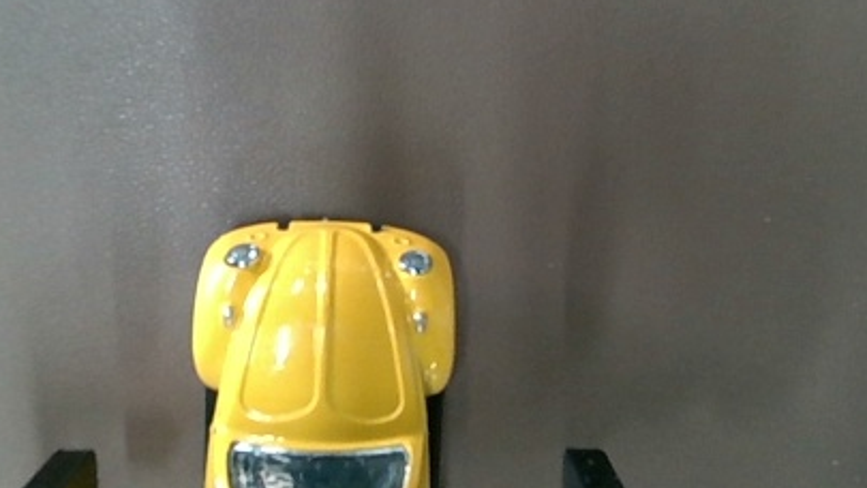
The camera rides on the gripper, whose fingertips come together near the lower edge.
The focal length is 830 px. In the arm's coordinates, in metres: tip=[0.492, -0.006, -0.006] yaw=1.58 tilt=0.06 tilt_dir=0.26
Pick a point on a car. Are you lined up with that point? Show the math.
Car: at (317, 444)
Spot straight below the gripper: (331, 468)
Gap right in the image: about 0.000 m
Gap up in the image: about 0.019 m
Image right, in the arm's axes = (cos(yaw), sin(yaw)) = (cos(1.58), sin(1.58)) = (-0.009, 1.000)
Image up, in the arm's axes = (-sin(yaw), cos(yaw)) = (-1.000, -0.009)
Move = gap right * image right + gap up * image up = 0.000 * (-0.009, 1.000) + 0.019 * (-1.000, -0.009) = (-0.019, 0.000) m
Target = tip + move = (0.492, -0.006) + (-0.019, 0.000) = (0.473, -0.006) m
Distance to move = sqrt((-0.019)^2 + 0.000^2) = 0.019 m
Lined up (within 0.02 m)? 0.019 < 0.02, so yes
